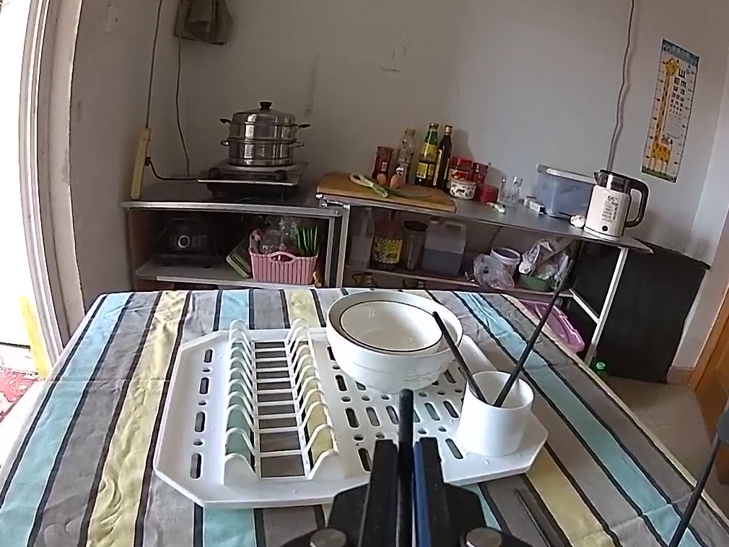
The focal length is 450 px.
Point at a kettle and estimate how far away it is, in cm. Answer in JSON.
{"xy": [608, 216], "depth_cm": 140.1}
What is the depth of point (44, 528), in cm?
25.7
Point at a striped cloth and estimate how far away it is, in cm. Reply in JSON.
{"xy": [82, 532], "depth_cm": 26.9}
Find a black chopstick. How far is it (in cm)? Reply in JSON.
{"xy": [447, 337], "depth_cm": 49.6}
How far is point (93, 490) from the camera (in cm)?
31.1
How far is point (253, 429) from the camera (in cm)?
41.5
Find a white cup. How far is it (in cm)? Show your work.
Position in the image: (487, 431)
Opposite edges: (462, 407), (528, 422)
Size in the image = sqrt((528 - 462)**2 + (422 - 407)**2) = 68 px
Physical size ~ 6.7 cm
Depth = focal length * physical size / size in the image = 450 * 6.7 / 68 = 44.3 cm
